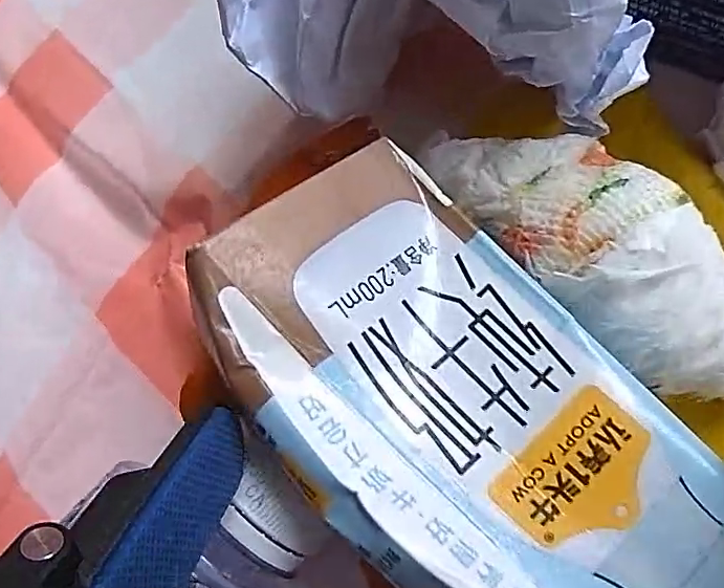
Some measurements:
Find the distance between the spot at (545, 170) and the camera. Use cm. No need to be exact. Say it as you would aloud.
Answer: twelve centimetres
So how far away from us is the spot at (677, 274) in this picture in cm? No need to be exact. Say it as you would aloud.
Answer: eleven centimetres
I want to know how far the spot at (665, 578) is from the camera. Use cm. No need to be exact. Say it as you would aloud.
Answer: nine centimetres
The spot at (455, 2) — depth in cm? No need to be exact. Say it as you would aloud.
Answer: eleven centimetres
